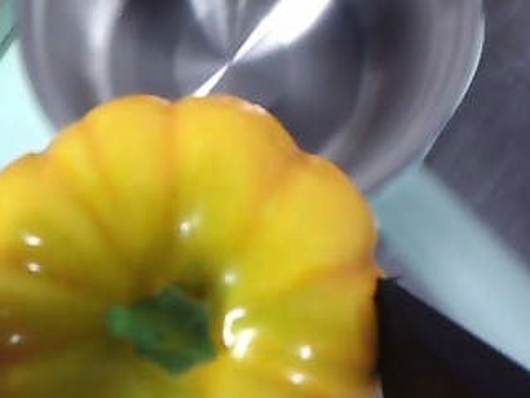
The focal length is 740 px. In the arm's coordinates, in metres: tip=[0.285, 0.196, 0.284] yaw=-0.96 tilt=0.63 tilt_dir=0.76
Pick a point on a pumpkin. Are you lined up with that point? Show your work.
Pumpkin: pixel (163, 307)
Where the gripper would land if it went straight down: (164, 309)
Error right in the image ≈ 0.001 m
Error up in the image ≈ 0.000 m
Image right, in the arm's axes = (cos(yaw), sin(yaw)) = (cos(-0.96), sin(-0.96)) = (0.574, -0.819)
Image up, in the arm's axes = (-sin(yaw), cos(yaw)) = (0.819, 0.574)
Move = error right * image right + error up * image up = 0.001 * (0.574, -0.819) + 0.000 * (0.819, 0.574) = (0.001, -0.001) m
New position = tip + move = (0.285, 0.196) + (0.001, -0.001) = (0.286, 0.195) m
Length of the move = sqrt(0.001^2 + (-0.001)^2) = 0.001 m
Lined up (within 0.02 m)? 0.001 < 0.02, so yes
